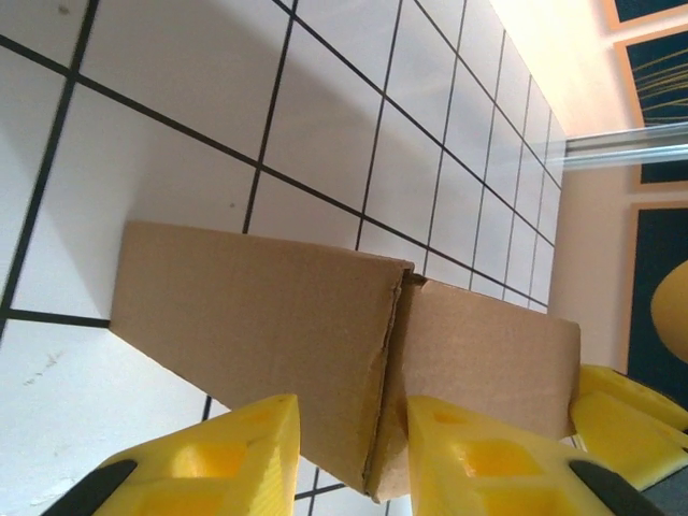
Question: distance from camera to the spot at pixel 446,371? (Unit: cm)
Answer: Approximately 10.3 centimetres.

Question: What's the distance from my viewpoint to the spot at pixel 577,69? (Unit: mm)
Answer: I'd say 557 millimetres.

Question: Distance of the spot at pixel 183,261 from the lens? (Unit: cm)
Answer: I'd say 15.3 centimetres.

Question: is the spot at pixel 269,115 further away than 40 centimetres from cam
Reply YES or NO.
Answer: NO

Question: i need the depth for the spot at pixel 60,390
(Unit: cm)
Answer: The spot at pixel 60,390 sits about 17.8 centimetres away.

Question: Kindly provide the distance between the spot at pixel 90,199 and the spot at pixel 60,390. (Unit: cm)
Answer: About 8.2 centimetres apart.

